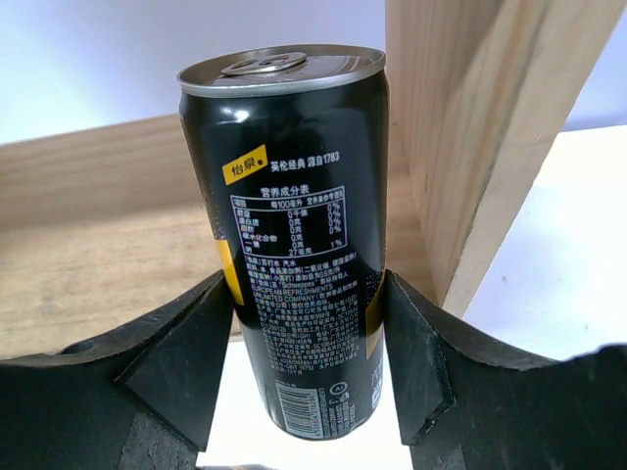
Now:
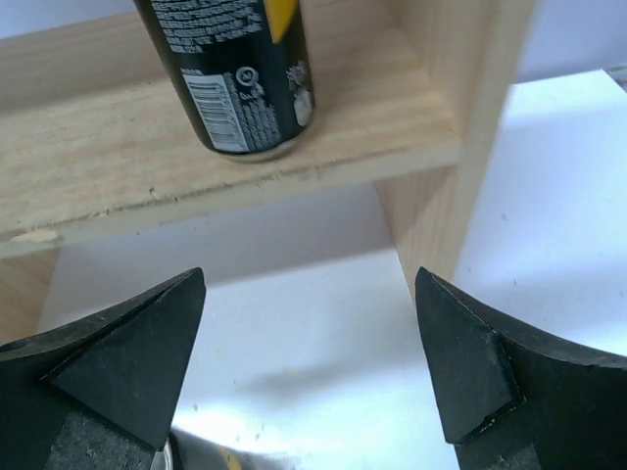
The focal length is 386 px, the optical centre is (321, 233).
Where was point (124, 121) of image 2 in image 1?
[183, 248]
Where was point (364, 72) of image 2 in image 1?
hidden
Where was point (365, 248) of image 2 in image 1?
hidden
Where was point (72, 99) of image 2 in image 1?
[141, 215]
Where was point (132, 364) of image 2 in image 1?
on the gripper
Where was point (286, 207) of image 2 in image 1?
hidden
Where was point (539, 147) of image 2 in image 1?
[548, 208]
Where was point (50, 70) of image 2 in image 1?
[123, 178]
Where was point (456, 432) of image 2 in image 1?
on the gripper
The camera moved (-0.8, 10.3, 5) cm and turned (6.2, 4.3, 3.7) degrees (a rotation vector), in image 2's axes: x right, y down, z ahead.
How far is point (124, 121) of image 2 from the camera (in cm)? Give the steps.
In image 1: (183, 248)
Lens distortion: small
Without the rotation = (183, 248) rotated by (-6.2, -4.3, -3.7) degrees = (150, 302)
Shift in y = 302 − 121 = 181 px
Pixels from centre = 302 − 233 = 69 px
Depth = (focal length × move down − pixels from centre × move ahead) / shift = (386 × 10.3 − 69 × 5) / 181 = (3975.8 − 345) / 181 = 3630.8 / 181 = 20.1 cm
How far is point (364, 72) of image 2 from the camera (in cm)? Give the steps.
In image 1: hidden, so can't triangulate
Estimated depth ≈ 19.8 cm
